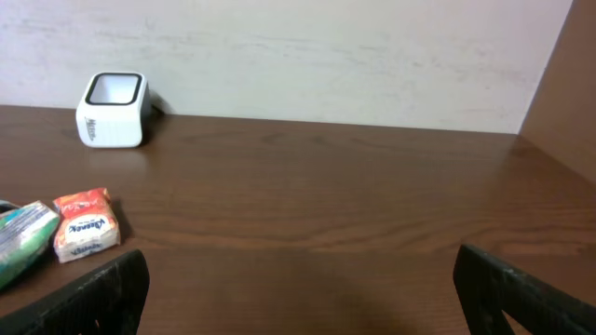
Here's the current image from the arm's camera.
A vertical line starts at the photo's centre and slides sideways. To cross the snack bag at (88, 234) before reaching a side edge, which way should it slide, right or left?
left
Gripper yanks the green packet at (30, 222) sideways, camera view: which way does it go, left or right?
right
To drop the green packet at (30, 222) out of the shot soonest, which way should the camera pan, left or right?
right
